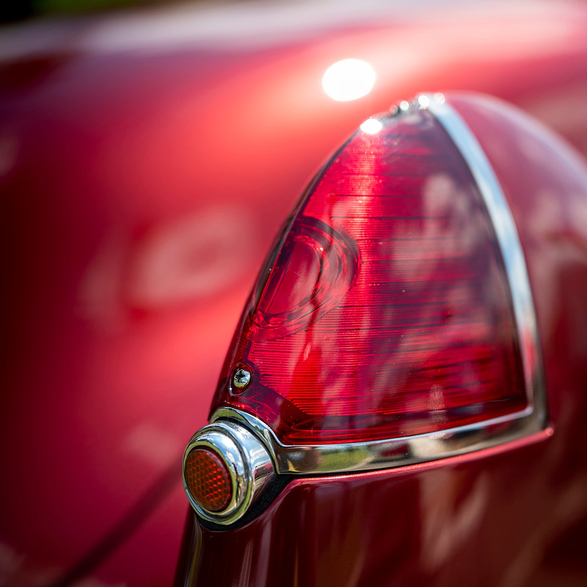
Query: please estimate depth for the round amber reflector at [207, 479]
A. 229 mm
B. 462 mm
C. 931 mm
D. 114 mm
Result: B
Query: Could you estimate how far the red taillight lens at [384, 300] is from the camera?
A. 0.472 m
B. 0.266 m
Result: A
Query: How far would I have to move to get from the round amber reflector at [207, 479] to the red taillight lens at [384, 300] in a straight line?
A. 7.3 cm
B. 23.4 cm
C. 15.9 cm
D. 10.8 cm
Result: D
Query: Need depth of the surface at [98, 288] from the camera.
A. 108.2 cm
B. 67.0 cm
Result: B
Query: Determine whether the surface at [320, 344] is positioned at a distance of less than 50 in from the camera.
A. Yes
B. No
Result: A
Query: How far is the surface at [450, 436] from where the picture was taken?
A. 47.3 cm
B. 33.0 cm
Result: A
